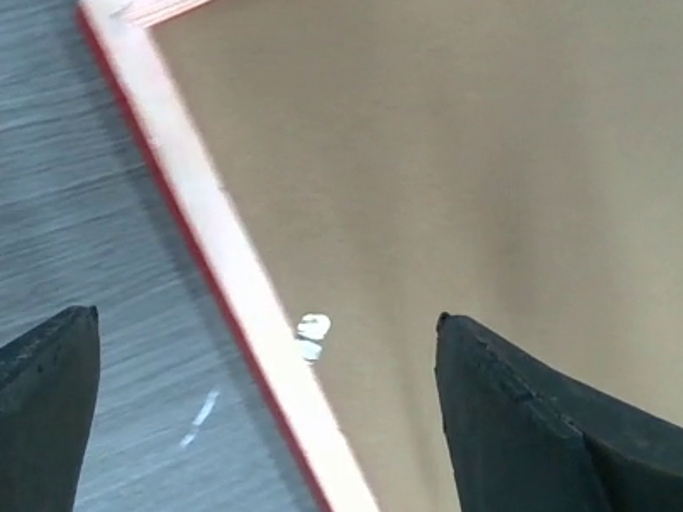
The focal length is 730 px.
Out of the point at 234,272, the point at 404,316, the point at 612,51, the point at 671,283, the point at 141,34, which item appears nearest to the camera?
the point at 141,34

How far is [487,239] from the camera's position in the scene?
0.298 m

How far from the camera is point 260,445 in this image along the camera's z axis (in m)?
0.268

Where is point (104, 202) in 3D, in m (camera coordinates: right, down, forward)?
(-0.079, -0.018, 0.237)

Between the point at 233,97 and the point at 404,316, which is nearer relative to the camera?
the point at 233,97

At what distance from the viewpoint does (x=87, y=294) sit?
236mm

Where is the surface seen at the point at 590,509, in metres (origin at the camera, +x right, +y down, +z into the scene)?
(0.026, 0.027, 0.080)

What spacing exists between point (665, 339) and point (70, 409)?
0.294m

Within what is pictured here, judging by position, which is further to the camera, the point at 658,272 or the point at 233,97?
the point at 658,272

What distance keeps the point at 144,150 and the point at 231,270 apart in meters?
0.050

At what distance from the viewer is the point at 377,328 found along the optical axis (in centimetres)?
27.7

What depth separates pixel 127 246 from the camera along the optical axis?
0.792 ft

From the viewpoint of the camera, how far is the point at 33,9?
22.3 cm

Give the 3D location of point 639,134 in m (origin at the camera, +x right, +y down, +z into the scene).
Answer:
(0.130, -0.053, 0.332)

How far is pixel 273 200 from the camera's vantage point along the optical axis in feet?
0.837

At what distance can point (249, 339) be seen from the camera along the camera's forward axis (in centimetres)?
25.1

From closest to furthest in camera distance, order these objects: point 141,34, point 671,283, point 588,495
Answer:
point 588,495
point 141,34
point 671,283

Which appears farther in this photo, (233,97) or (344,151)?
(344,151)

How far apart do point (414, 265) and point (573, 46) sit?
118 mm

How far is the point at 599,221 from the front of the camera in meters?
0.324

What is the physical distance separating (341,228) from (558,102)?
0.368 ft

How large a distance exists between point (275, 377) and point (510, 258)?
0.112m

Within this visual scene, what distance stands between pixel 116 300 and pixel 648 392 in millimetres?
241
